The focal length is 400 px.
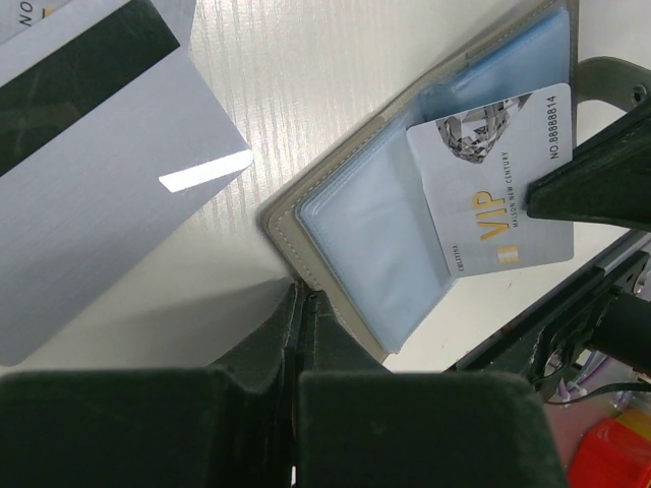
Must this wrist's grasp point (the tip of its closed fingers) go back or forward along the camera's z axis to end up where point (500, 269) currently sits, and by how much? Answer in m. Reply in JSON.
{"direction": "forward", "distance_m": 0.034}

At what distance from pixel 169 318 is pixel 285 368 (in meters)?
0.062

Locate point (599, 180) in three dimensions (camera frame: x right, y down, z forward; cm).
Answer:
(9.6, -2.4, 13.9)

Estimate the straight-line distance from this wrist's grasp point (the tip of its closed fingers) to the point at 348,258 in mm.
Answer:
21

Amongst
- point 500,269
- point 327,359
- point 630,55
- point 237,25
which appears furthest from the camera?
point 630,55

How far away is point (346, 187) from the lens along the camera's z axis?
13.9cm

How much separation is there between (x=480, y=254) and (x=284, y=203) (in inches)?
3.86

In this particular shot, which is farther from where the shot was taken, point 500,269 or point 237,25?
point 500,269

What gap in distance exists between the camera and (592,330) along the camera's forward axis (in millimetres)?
370

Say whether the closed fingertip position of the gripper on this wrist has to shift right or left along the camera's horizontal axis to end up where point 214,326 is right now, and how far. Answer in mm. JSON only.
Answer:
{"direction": "left", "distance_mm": 32}

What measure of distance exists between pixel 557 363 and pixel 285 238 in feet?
1.100

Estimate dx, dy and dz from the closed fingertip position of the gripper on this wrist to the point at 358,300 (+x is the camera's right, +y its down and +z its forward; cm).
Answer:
(1.9, 0.2, 1.1)

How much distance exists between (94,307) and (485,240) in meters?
0.150

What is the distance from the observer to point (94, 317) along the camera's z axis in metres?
0.110

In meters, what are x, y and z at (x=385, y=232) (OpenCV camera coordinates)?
(0.022, -0.007, 0.157)

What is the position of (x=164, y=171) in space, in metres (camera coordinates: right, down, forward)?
(-0.044, -0.021, 0.107)

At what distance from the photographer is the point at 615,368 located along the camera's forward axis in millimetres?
516

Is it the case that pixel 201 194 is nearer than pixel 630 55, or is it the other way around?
pixel 201 194

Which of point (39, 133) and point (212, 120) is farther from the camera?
point (212, 120)

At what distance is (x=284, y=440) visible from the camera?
66 millimetres

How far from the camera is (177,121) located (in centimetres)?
10.5

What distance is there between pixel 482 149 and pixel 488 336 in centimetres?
16.3

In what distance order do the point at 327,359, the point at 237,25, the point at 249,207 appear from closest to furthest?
1. the point at 327,359
2. the point at 237,25
3. the point at 249,207

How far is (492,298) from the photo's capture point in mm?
252

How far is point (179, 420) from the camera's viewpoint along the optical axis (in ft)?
0.104

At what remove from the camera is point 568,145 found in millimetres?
141

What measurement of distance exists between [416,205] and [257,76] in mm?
81
